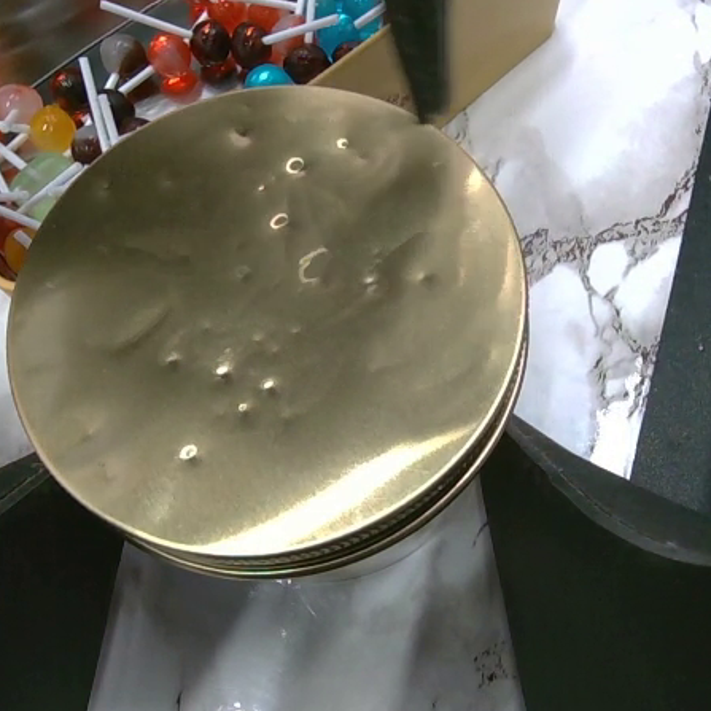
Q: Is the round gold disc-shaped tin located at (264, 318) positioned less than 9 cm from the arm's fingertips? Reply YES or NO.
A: YES
